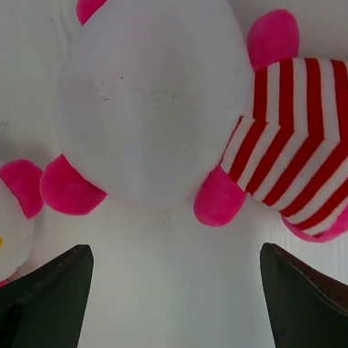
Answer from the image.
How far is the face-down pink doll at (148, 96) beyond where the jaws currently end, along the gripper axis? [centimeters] Approx. 6.6 cm.
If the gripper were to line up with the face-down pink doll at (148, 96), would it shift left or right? Left.
